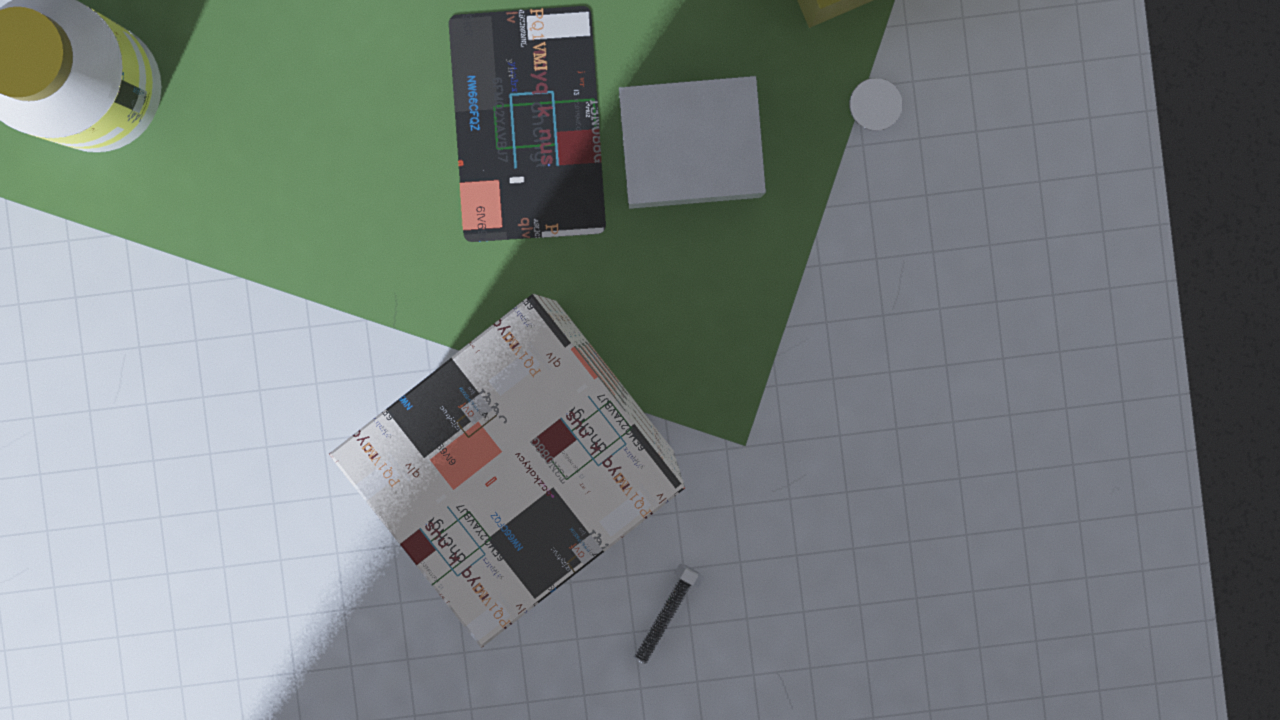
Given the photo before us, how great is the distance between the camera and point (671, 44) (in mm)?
817

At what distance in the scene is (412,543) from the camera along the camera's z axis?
0.627 m

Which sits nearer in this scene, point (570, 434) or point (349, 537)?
point (570, 434)

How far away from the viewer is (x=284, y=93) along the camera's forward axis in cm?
81.6

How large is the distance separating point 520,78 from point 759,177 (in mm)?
101

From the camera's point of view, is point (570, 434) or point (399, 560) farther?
point (399, 560)

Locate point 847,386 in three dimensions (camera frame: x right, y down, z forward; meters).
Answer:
(0.079, 0.010, 0.820)

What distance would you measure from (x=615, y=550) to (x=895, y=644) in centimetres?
11.2

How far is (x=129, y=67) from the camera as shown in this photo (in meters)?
0.765

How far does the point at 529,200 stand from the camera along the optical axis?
816 mm

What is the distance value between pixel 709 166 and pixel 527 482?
20.0cm

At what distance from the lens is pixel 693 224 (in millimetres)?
818

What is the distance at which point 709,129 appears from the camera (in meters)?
0.786

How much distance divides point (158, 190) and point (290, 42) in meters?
0.075

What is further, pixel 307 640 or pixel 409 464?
pixel 307 640

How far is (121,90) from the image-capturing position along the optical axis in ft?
2.486

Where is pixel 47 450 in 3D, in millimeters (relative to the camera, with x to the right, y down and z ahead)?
(-225, 34, 819)
